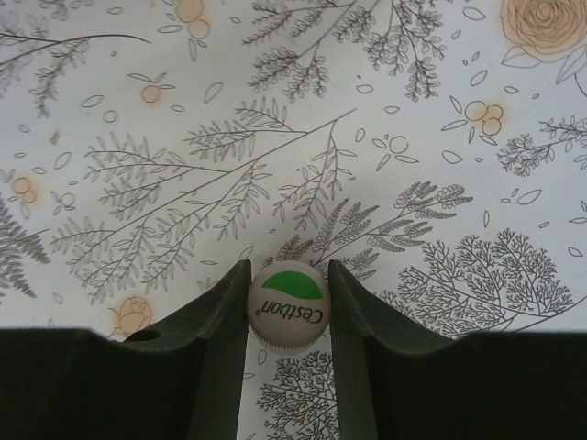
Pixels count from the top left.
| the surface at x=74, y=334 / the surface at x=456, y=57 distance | 17.5 centimeters. |
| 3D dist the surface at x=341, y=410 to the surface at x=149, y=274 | 11.1 centimeters. |
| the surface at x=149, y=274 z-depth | 17.2 centimeters. |
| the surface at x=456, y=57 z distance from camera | 15.7 centimeters. |
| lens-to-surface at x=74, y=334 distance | 3.5 centimeters. |
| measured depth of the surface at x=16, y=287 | 17.7 centimeters. |
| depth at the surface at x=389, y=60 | 15.9 centimeters. |
